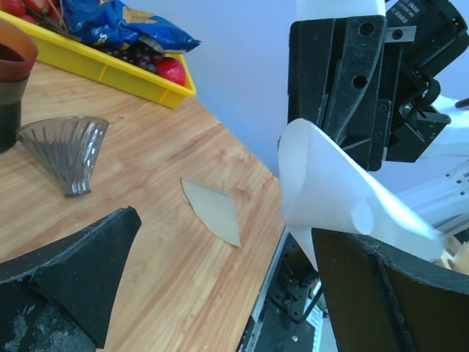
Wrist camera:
Question: How much lateral travel brings the tool tip in line with the filter at (340,194) (meters)? A rough figure will do. Reply in plain English.
Answer: About 0.04 m right.

